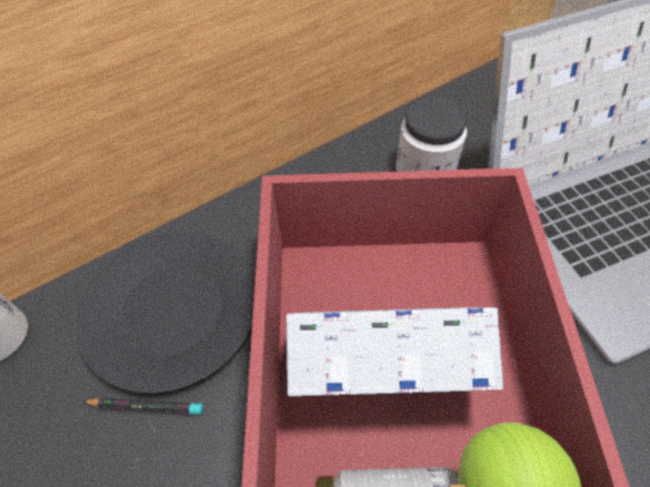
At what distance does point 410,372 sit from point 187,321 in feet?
0.840

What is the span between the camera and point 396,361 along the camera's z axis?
1.343 ft

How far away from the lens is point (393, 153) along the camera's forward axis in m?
0.679

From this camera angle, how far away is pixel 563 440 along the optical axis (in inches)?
16.18

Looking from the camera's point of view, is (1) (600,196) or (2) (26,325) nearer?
(2) (26,325)

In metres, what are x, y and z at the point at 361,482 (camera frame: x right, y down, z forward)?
(0.028, 0.181, 0.383)

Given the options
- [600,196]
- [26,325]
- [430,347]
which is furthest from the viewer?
[600,196]

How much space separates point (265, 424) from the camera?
1.301 ft

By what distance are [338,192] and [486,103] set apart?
0.348 metres

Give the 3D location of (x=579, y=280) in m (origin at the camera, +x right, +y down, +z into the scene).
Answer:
(0.278, 0.040, 0.550)

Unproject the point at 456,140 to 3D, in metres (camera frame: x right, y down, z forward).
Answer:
(0.151, -0.119, 0.576)

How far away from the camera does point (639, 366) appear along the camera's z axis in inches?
19.94

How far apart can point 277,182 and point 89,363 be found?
261 millimetres

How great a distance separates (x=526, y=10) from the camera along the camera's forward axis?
228.9cm

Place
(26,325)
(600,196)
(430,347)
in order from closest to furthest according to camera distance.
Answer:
(430,347)
(26,325)
(600,196)

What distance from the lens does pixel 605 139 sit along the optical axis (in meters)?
0.618

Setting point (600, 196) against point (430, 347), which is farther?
point (600, 196)

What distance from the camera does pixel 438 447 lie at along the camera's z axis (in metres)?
0.465

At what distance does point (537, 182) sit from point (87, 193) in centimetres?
75.1

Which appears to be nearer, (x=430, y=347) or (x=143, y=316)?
(x=430, y=347)

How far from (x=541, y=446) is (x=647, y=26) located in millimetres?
470

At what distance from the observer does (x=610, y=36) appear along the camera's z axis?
1.730ft

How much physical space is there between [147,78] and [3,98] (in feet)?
0.678
